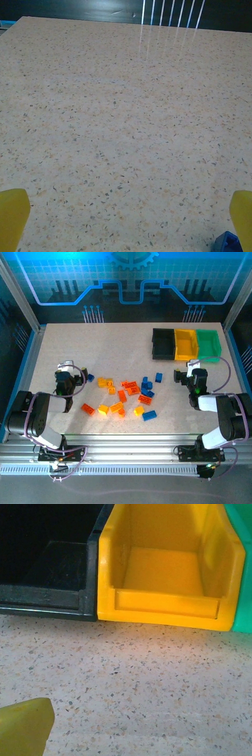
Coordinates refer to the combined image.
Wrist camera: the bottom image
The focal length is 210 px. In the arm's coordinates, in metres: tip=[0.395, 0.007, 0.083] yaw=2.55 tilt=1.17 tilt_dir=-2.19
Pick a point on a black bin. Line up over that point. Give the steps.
Black bin: pixel (40, 561)
Spot straight below the gripper: (146, 744)
Error right in the picture ≈ -0.146 m
Error up in the picture ≈ 0.214 m
Picture right, in the arm's axes = (cos(yaw), sin(yaw)) = (cos(2.55), sin(2.55)) = (-0.830, 0.558)
Picture up, in the arm's axes = (-sin(yaw), cos(yaw)) = (-0.558, -0.830)
Move = error right · picture right + error up · picture up = -0.146 · (-0.830, 0.558) + 0.214 · (-0.558, -0.830) = (0.002, -0.259) m
Goal = tip + move = (0.395, 0.007) + (0.002, -0.259) = (0.397, -0.252) m
Distance to move = √(0.002² + (-0.259)²) = 0.259 m
Lined up before moving (within 0.02 m)? 0.259 ≥ 0.02, so no
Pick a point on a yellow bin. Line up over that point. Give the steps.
Yellow bin: pixel (170, 572)
Spot straight below the gripper: (146, 744)
Error right in the picture ≈ 0.029 m
Error up in the picture ≈ 0.205 m
Picture right, in the arm's axes = (cos(yaw), sin(yaw)) = (cos(2.55), sin(2.55)) = (-0.830, 0.558)
Picture up, in the arm's axes = (-sin(yaw), cos(yaw)) = (-0.558, -0.830)
Move = error right · picture right + error up · picture up = 0.029 · (-0.830, 0.558) + 0.205 · (-0.558, -0.830) = (-0.138, -0.154) m
Goal = tip + move = (0.395, 0.007) + (-0.138, -0.154) = (0.257, -0.147) m
Distance to move = √((-0.138)² + (-0.154)²) = 0.207 m
Lined up before moving (within 0.02 m)? 0.207 ≥ 0.02, so no
